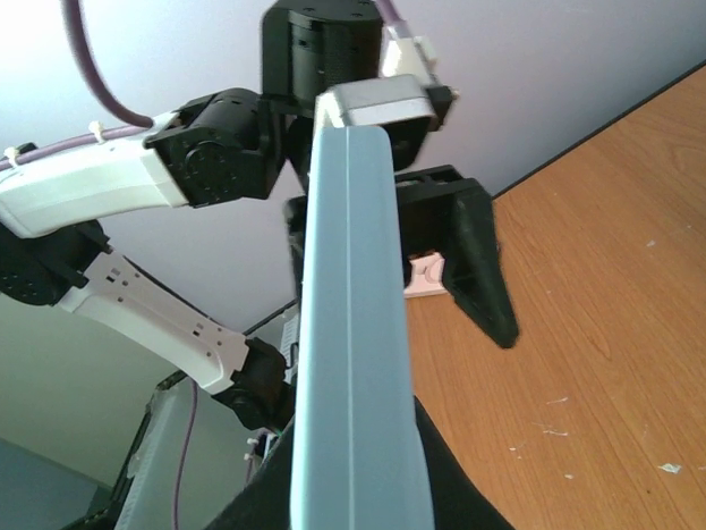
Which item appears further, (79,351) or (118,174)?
(79,351)

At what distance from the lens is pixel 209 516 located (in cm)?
63.0

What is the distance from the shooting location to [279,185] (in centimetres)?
73.4

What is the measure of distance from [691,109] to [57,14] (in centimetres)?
80.4

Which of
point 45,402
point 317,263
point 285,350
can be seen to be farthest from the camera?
point 45,402

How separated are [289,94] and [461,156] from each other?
492mm

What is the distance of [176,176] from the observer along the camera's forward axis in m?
0.308

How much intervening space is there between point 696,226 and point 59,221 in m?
0.576

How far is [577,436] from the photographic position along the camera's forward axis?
372mm

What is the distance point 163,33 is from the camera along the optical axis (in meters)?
0.589

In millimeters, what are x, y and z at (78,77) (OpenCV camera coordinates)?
(-391, -266, 621)

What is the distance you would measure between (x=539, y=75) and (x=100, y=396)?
4.105 ft

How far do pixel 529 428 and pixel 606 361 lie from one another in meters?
0.091

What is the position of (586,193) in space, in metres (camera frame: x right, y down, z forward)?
(0.287, -0.088, 0.543)

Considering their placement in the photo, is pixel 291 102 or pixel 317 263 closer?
pixel 317 263

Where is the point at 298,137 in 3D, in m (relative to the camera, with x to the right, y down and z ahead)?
(-0.037, -0.086, 0.301)

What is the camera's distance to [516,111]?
0.667 metres

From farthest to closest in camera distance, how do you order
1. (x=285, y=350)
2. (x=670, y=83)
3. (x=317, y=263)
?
(x=285, y=350), (x=670, y=83), (x=317, y=263)

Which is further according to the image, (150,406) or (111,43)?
(150,406)

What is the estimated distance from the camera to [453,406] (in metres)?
0.474

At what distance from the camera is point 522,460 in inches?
15.33

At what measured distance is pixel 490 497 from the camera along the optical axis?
15.25 inches

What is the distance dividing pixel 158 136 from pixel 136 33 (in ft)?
1.323
